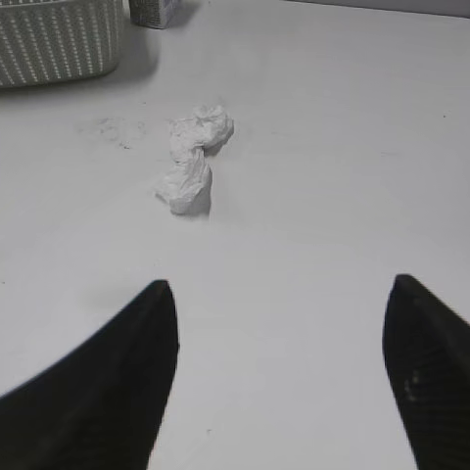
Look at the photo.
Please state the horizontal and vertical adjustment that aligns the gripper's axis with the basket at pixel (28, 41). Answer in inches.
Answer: 8.9 in left; 1.4 in up.
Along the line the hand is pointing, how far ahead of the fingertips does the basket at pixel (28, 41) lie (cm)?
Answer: 37.7 cm.
